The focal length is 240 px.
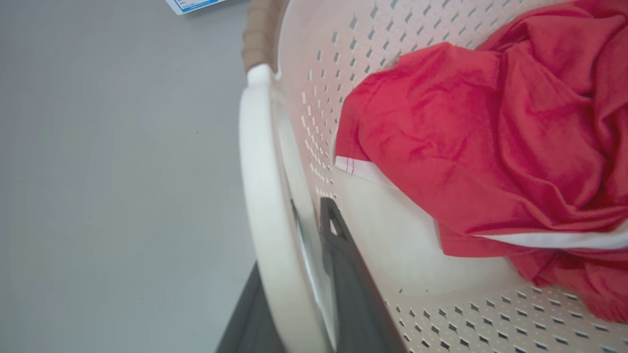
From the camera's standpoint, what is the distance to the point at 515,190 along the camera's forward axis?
0.192 meters

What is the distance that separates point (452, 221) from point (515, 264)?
0.226 feet

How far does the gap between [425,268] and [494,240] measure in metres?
0.059

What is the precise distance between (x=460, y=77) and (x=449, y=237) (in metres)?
0.136

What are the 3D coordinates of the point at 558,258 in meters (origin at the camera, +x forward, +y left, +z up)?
(0.179, -0.190, -0.056)

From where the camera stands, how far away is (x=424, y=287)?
20.2 centimetres

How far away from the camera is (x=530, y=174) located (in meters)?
0.187

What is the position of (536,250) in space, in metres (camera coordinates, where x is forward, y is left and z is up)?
(0.183, -0.174, -0.050)

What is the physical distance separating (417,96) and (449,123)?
0.118ft

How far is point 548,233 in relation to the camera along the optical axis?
0.563 ft

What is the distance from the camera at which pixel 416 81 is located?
0.204 meters

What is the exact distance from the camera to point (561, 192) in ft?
0.579

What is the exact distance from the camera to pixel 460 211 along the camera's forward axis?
0.626ft

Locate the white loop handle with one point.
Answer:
[255,162]

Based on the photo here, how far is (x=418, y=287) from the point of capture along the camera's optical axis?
0.201m
